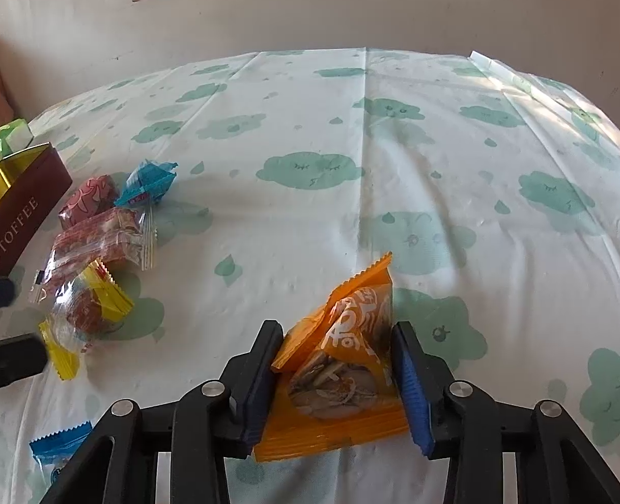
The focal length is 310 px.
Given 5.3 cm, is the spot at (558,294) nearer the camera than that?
No.

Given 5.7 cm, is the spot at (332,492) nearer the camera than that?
No.

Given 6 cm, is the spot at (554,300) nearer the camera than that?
No.

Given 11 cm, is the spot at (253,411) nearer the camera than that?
Yes.

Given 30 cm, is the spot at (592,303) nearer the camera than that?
Yes.

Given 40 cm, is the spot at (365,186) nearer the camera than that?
Yes.

